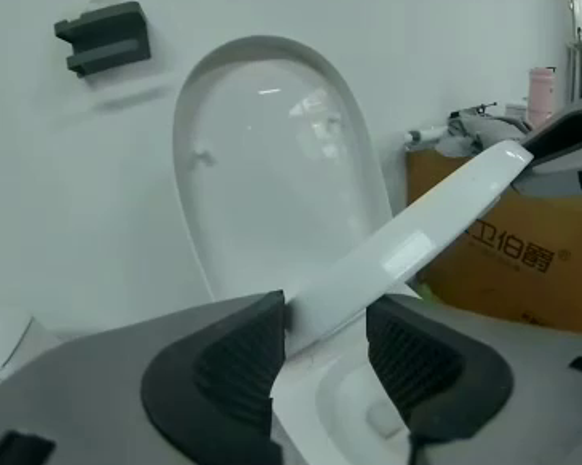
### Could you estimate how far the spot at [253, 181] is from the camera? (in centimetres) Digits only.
40.8

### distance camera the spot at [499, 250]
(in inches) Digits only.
22.3

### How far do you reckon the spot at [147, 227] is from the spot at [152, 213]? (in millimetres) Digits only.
40

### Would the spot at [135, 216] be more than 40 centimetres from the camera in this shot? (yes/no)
Yes.

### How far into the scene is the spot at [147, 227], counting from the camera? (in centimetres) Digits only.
57.2

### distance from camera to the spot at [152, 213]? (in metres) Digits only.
0.561

